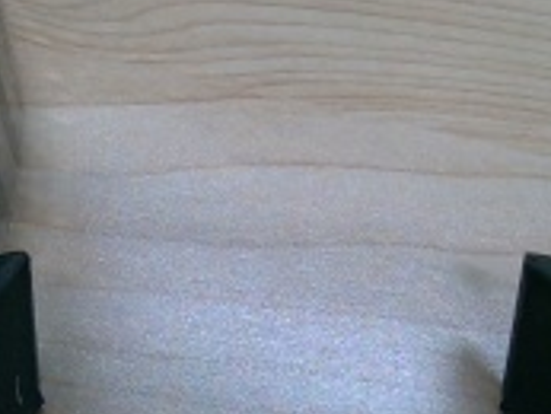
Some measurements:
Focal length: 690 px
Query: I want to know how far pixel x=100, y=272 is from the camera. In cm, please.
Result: 11.3 cm
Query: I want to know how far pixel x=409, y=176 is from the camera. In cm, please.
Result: 12.9 cm
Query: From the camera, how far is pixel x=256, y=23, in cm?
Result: 14.7 cm
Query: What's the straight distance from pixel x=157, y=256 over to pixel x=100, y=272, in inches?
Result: 0.4 in
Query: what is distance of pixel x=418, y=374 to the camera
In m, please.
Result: 0.108 m
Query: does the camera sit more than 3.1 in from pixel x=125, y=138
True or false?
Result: true
